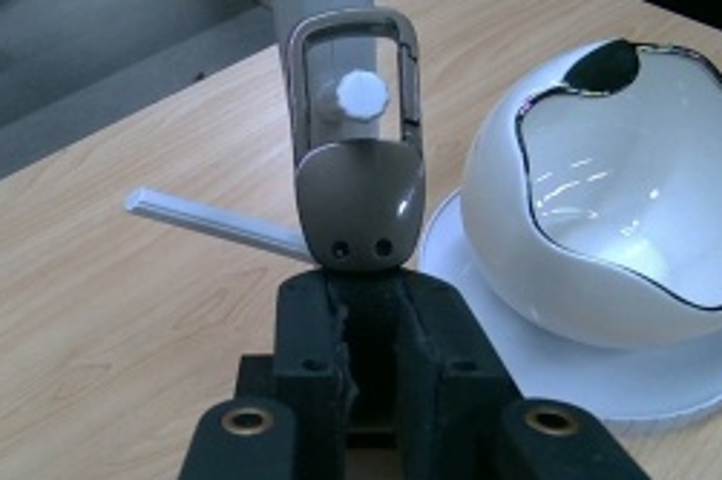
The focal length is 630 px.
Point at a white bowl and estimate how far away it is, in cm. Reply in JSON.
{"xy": [631, 194], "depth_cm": 30.9}
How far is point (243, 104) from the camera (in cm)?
45.3
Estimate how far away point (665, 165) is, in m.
0.30
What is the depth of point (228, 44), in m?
1.64
